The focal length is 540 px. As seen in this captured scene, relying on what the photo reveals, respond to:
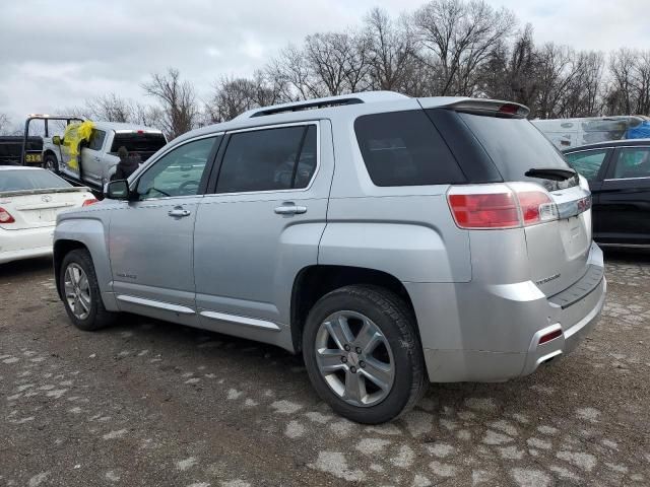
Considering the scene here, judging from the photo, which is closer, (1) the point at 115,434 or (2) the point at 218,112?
(1) the point at 115,434

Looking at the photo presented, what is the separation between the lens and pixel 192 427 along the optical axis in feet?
10.3

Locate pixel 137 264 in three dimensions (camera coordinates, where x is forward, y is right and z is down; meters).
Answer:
(4.32, -1.49, 0.17)

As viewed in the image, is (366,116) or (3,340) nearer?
(366,116)

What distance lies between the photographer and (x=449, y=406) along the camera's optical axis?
3.26 meters

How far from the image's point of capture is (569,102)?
177 feet

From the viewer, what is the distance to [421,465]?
8.73ft

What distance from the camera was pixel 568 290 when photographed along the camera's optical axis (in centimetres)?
292

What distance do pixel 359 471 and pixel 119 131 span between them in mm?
12759

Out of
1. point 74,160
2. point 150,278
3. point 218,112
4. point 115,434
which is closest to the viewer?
point 115,434

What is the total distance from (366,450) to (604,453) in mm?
1188

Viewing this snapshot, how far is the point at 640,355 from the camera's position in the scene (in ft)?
13.1

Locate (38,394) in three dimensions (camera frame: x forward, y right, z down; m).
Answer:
(3.69, -1.95, 1.02)

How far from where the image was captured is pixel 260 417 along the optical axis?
3225 millimetres

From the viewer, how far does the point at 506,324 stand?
258cm

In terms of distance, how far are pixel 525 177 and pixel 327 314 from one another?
1.30m

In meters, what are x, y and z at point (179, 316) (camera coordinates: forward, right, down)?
(4.09, -1.10, 0.55)

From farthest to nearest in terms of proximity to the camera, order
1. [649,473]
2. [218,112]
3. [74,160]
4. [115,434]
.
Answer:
[218,112] → [74,160] → [115,434] → [649,473]

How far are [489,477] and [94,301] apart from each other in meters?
3.72

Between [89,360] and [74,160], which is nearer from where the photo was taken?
[89,360]

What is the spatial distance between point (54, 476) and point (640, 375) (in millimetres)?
3588

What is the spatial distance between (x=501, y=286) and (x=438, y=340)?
0.42 m

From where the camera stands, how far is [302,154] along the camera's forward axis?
133 inches
